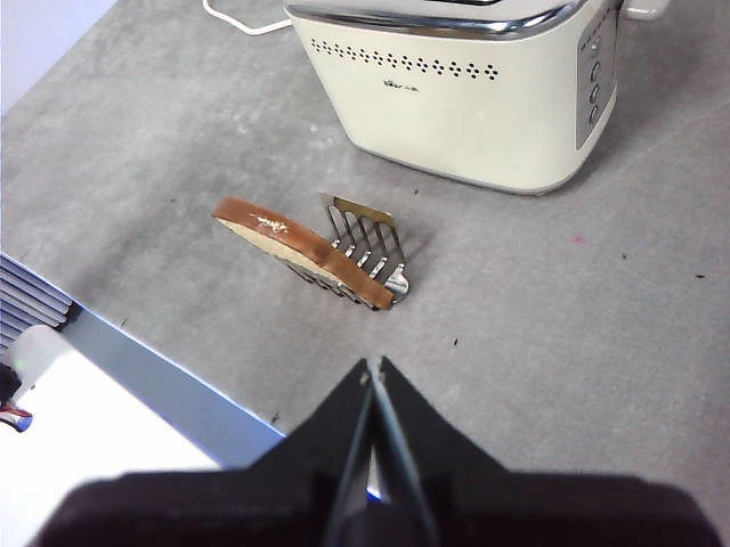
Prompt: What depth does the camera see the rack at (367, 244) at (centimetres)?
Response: 48.3

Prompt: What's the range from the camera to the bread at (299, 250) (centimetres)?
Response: 33.0

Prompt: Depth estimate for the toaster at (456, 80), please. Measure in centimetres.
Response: 36.6

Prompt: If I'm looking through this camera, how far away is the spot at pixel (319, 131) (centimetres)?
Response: 59.6

